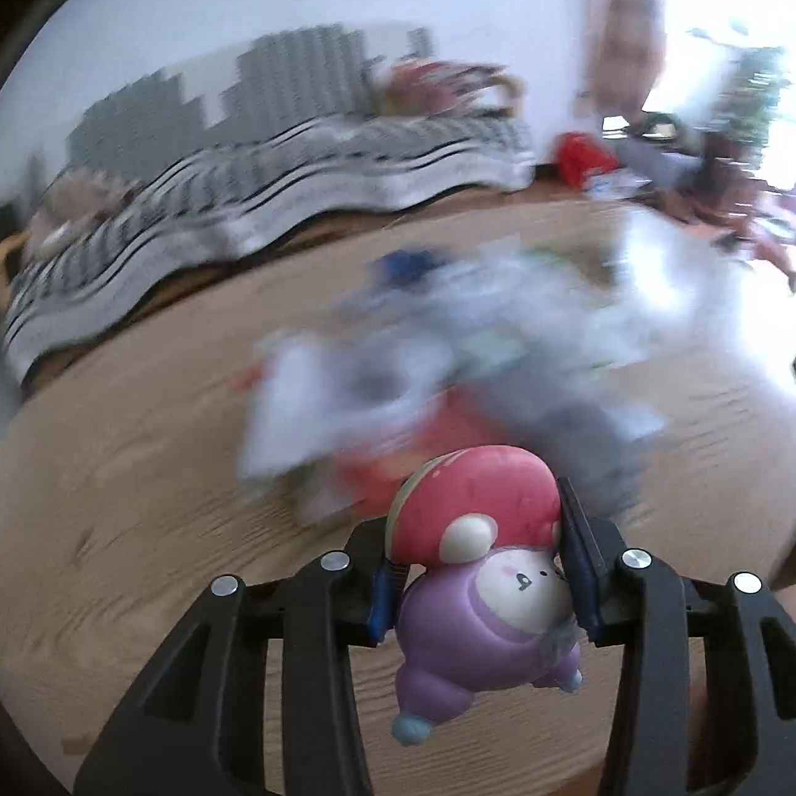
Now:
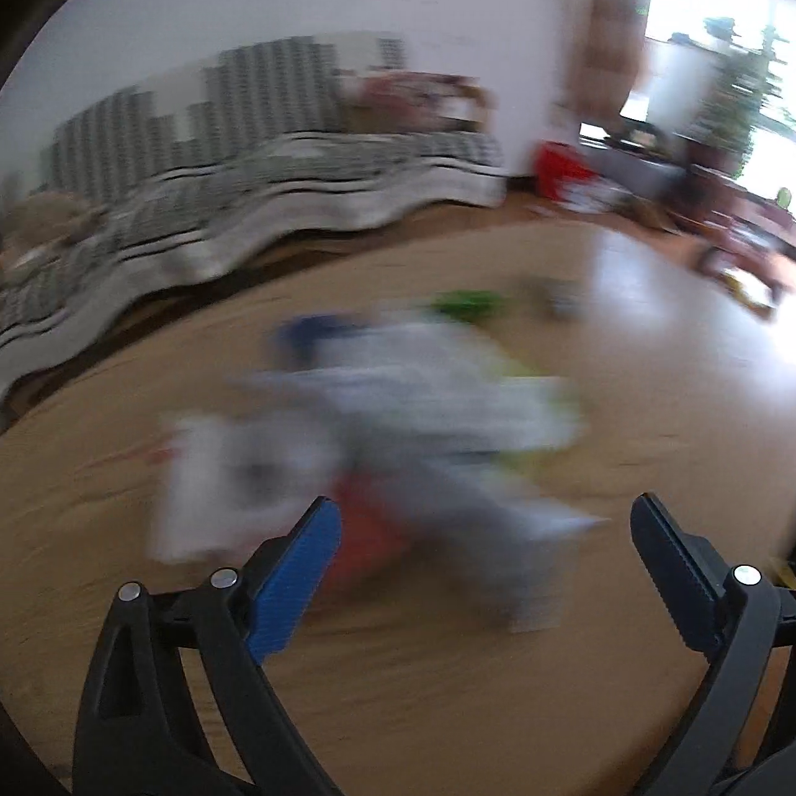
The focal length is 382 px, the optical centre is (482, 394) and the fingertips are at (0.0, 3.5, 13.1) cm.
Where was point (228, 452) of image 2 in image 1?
[330, 368]
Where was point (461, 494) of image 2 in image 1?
[563, 395]
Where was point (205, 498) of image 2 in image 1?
[307, 410]
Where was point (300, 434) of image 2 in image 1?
[412, 345]
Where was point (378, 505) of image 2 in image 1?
[477, 415]
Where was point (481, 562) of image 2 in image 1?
[579, 461]
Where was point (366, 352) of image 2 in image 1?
[470, 276]
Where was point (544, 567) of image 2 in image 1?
[638, 467]
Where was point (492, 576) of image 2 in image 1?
[590, 473]
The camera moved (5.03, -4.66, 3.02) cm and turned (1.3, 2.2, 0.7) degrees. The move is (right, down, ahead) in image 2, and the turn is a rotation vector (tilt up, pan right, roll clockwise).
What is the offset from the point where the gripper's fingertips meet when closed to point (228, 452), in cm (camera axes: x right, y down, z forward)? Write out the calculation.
Same point in image 1: (330, 368)
Lens distortion: too large to triangulate
Depth: about 19.9 cm
Right of the camera: about -16.0 cm
Down from the camera: about 3.7 cm
From the fingertips = (right, down, depth) - fingertips = (-16.0, 3.7, 19.9) - (0.0, 3.5, 13.1) = (-16.0, 0.2, 6.8) cm
Is that point where the fingertips would close? no
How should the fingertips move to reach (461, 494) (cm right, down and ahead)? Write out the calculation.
Same point in image 1: (563, 395)
Lens distortion: small
With the camera's turn undone = (563, 395) rotated by (-1.3, -2.2, -0.7) degrees = (548, 403)
Parallax in y = 403 - 494 = -91 px
Pixels from centre = 403 - 394 = 9 px
Depth = (focal length * move down - pixels from centre * move ahead) / parallax = (382 * (-4.66) - 9 * 3.02) / (-91) = (-1780.12 - 27.18) / (-91) = -1807.3 / (-91) = 19.9 cm
Right of the camera = (x - centre x) * depth / focal length = (461 - 482) * 19.9 / 382 = -1.1 cm
Down from the camera = (y - centre y) * depth / focal length = (494 - 394) * 19.9 / 382 = 5.2 cm
From the fingertips = (right, down, depth) - fingertips = (-1.1, 5.2, 19.9) - (0.0, 3.5, 13.1) = (-1.1, 1.7, 6.8) cm
Is that point where the fingertips would close? no
